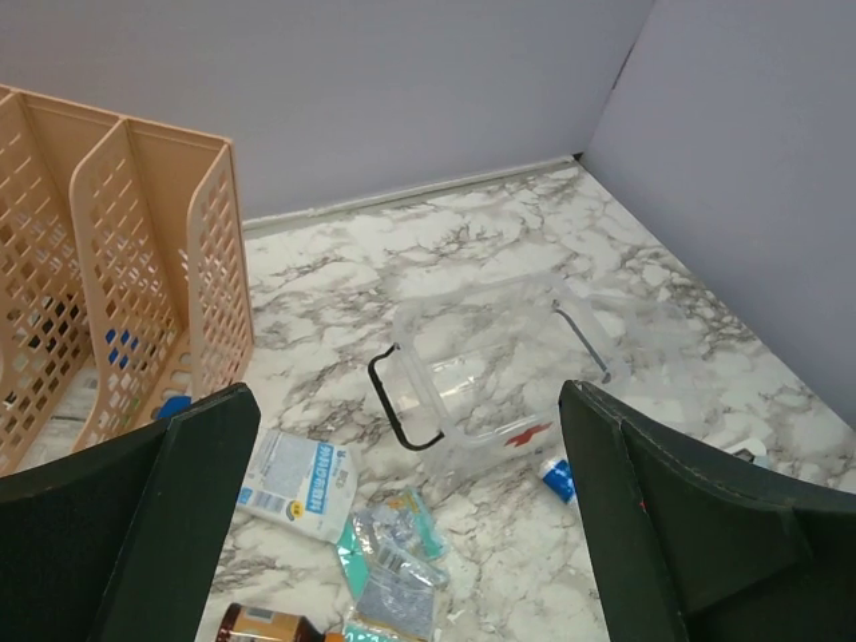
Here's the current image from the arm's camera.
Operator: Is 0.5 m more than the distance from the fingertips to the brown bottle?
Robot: Yes.
